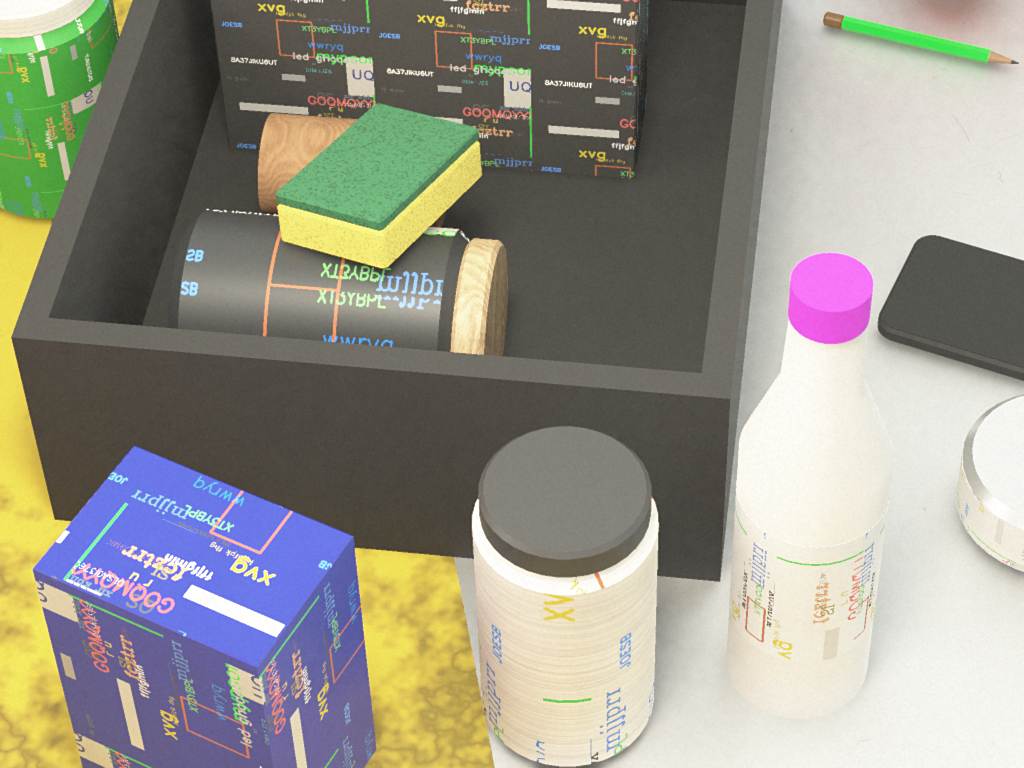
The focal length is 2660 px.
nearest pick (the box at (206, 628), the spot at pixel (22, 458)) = box at (206, 628)
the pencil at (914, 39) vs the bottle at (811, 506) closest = bottle
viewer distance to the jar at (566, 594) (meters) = 1.0
